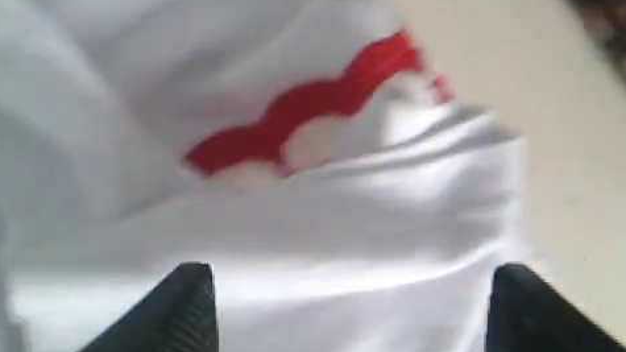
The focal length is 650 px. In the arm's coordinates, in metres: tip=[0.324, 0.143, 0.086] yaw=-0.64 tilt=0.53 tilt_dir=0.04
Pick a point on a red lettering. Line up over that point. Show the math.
Red lettering: at (311, 110)
Going straight down, the gripper lands at: (237, 233)
Offset right in the image ≈ 0.028 m
Offset up in the image ≈ 0.037 m
Image right, in the arm's axes = (cos(yaw), sin(yaw)) = (cos(-0.64), sin(-0.64)) = (0.802, -0.597)
Image up, in the arm's axes = (-sin(yaw), cos(yaw)) = (0.597, 0.802)
Move = offset right × image right + offset up × image up = 0.028 × (0.802, -0.597) + 0.037 × (0.597, 0.802) = (0.045, 0.013) m
Target = tip + move = (0.324, 0.143) + (0.045, 0.013) = (0.369, 0.156) m
Length of the move = √(0.045² + 0.013²) = 0.047 m
Already lined up (within 0.02 m)? 0.047 ≥ 0.02, so no
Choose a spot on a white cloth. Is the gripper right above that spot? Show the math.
White cloth: at (353, 340)
Going straight down, the gripper lands at: (237, 233)
Offset right in the image ≈ 0.041 m
Offset up in the image ≈ -0.039 m
Image right, in the arm's axes = (cos(yaw), sin(yaw)) = (cos(-0.64), sin(-0.64)) = (0.802, -0.597)
Image up, in the arm's axes = (-sin(yaw), cos(yaw)) = (0.597, 0.802)
Move = offset right × image right + offset up × image up = 0.041 × (0.802, -0.597) + (-0.039) × (0.597, 0.802) = (0.010, -0.056) m
Target = tip + move = (0.324, 0.143) + (0.010, -0.056) = (0.334, 0.087) m
Length of the move = √(0.010² + (-0.056)²) = 0.057 m
Lined up (within 0.02 m)? 0.057 ≥ 0.02, so no
